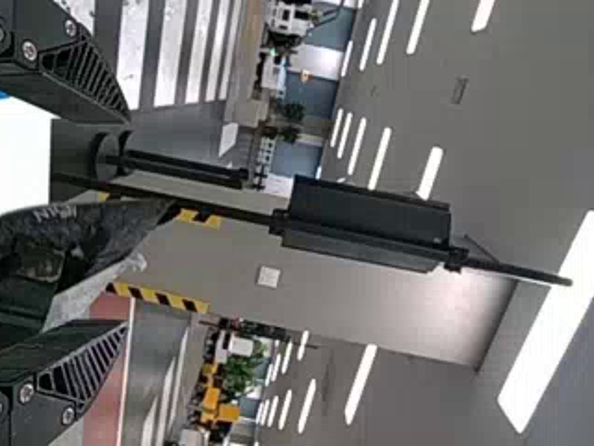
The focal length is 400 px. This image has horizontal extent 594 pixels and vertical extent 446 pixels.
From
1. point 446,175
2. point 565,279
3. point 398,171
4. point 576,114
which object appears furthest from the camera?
point 398,171

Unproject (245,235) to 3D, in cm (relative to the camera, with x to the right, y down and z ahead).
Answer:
(-31.4, 7.3, 243.2)

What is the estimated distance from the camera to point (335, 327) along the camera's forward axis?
2614mm

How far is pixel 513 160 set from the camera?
283.1 cm

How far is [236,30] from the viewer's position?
5.48 m

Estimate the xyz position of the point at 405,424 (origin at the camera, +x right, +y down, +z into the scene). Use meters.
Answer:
(0.950, 1.778, 3.601)

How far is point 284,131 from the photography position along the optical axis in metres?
9.06

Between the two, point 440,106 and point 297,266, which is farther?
point 440,106

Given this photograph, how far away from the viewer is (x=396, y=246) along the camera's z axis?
65.86 inches

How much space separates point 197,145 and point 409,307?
123.44 inches

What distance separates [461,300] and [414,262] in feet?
3.21

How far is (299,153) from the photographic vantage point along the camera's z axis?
945.4 cm

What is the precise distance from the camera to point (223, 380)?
7.88m

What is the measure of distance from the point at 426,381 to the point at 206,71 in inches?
147.38

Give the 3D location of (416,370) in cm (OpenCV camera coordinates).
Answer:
(103.9, 129.2, 358.4)

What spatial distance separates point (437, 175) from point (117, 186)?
320.4 centimetres

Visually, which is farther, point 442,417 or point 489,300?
point 442,417

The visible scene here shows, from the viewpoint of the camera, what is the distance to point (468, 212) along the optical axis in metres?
3.28

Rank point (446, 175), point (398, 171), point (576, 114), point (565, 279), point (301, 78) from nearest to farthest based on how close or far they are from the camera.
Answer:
point (565, 279) → point (576, 114) → point (446, 175) → point (398, 171) → point (301, 78)

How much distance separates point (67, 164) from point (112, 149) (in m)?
0.42

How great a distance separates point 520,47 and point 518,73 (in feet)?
0.72

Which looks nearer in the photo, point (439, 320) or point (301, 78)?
point (439, 320)

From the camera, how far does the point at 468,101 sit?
3664 mm
